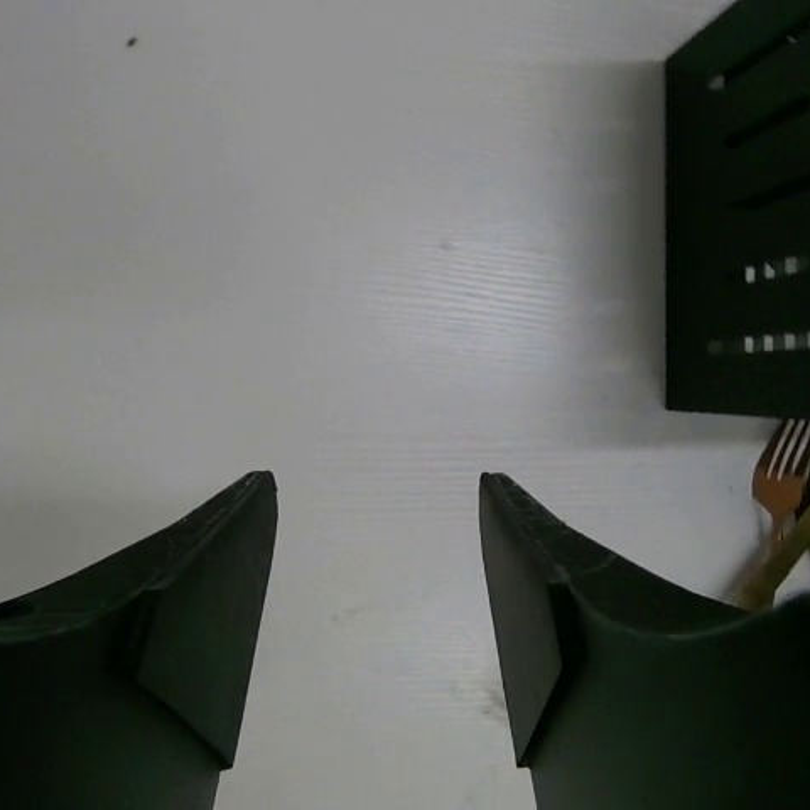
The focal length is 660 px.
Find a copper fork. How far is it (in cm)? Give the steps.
Position in the image: (778, 480)
Endpoints: (755, 473), (804, 486)
Apparent size = √((804 - 755)² + (486 - 473)²) = 51 px
Physical size ≈ 2.7 cm
Distance = focal length × physical size / apparent size = 660 × 2.7 / 51 = 34.9 cm
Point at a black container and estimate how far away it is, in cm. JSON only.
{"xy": [802, 100], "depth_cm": 25.7}
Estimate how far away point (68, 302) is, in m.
0.30
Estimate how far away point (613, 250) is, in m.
0.35
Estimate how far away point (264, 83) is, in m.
0.31
